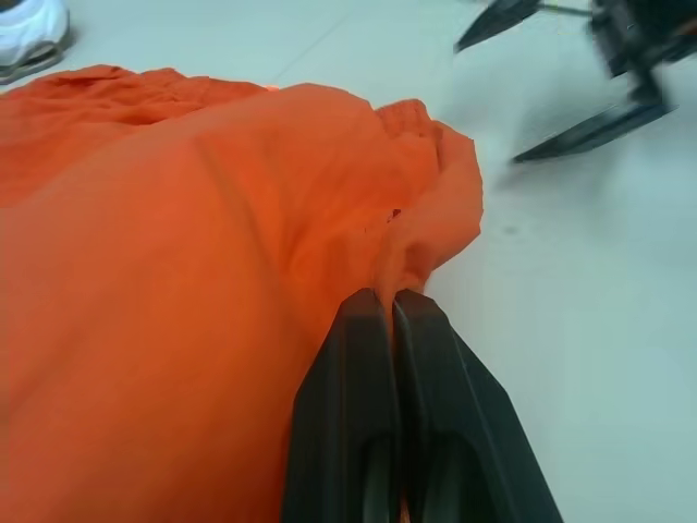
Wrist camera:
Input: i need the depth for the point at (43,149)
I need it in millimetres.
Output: The camera is 260 millimetres from the point at (43,149).
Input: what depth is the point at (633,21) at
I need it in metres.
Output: Looks like 0.213 metres.
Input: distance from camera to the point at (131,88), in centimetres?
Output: Roughly 31.9 centimetres.
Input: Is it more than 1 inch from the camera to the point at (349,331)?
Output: Yes
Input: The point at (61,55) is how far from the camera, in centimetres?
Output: Estimated at 42.8 centimetres.
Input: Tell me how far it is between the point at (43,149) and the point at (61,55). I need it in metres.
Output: Roughly 0.242 metres.
